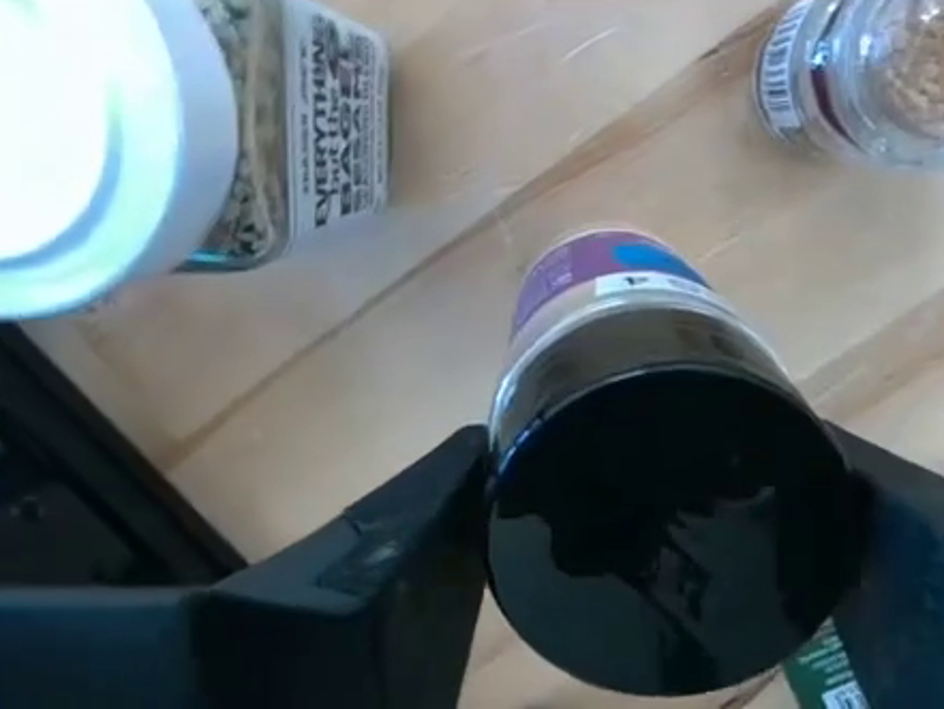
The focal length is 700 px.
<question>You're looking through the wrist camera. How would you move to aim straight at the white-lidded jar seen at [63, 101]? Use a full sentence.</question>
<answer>Along its own axes, the gripper should go toward the white-lidded jar seen at [63, 101] by 6.6 centimeters to the left and 5.3 centimeters up.</answer>
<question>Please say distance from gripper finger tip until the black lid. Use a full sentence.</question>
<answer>The black lid is located 2.7 centimeters from the end effector's fingertips.</answer>
